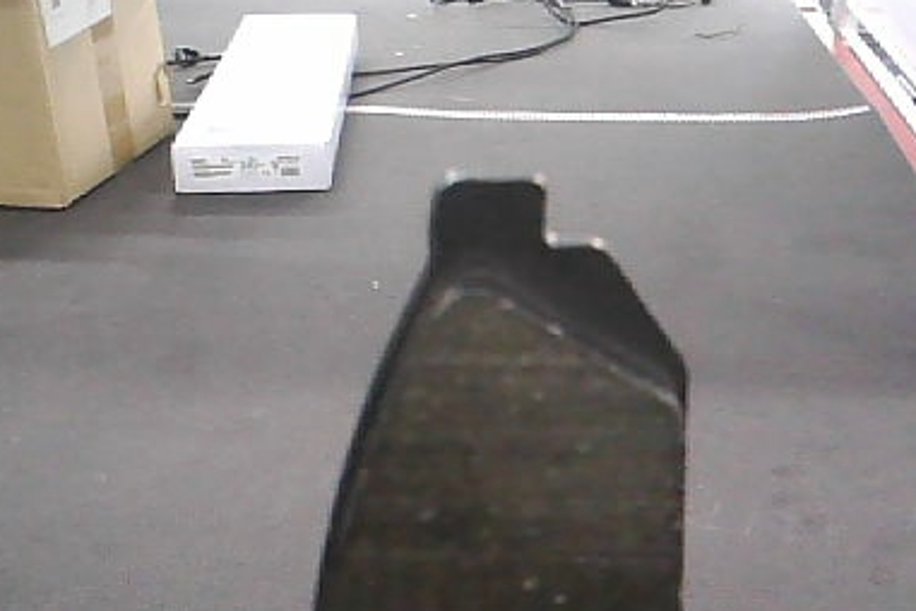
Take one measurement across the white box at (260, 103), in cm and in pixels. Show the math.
Actual span: about 14.4 cm
Edge pixels: (195, 103), (345, 103)
Apparent span = 345 - 195 = 150 px
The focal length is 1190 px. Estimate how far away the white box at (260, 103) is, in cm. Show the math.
Distance = focal length * actual span / apparent span = 1190 * 14.4 / 150 = 114.2 cm
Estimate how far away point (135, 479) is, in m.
0.65
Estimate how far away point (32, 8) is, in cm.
94.9
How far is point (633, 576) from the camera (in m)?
0.12
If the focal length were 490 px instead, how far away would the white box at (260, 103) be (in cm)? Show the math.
Distance = focal length * actual span / apparent span = 490 * 14.4 / 150 = 47.0 cm
